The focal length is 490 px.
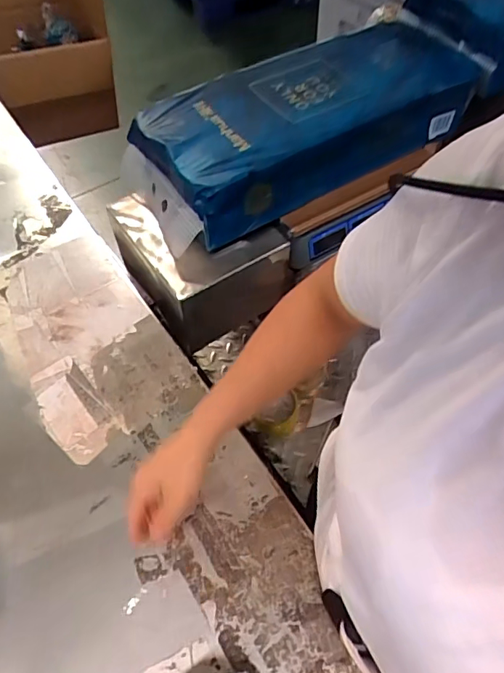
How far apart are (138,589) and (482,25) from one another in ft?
3.270

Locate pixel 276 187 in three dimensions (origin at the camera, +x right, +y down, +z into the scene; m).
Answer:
(0.036, -0.221, 0.730)

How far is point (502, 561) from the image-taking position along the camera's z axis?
0.245 metres

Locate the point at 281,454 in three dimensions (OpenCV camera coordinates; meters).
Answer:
(0.056, 0.224, 0.935)

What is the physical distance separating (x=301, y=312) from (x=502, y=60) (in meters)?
0.664

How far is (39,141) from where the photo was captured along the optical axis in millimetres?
1426

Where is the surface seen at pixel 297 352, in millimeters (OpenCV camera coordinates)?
(45, 16, 485)

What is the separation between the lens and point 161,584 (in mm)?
561

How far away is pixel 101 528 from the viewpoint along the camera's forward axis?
59.1 cm

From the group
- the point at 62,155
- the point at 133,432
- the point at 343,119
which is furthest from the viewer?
the point at 62,155

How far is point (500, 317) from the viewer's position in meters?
0.238

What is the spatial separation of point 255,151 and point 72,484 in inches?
20.00

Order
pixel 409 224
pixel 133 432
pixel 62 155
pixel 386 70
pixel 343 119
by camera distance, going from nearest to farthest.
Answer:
pixel 409 224
pixel 133 432
pixel 343 119
pixel 386 70
pixel 62 155

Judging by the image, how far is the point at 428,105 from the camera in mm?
820

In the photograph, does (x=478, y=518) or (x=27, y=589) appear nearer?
(x=478, y=518)

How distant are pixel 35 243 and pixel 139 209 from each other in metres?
0.197

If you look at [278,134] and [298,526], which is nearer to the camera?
[298,526]

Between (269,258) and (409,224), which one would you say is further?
(269,258)

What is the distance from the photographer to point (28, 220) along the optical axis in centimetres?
85.2

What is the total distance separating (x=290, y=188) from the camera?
2.449 feet

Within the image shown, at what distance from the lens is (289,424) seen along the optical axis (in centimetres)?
98.2

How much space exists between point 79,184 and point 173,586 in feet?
6.043

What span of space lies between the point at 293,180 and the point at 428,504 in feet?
1.874
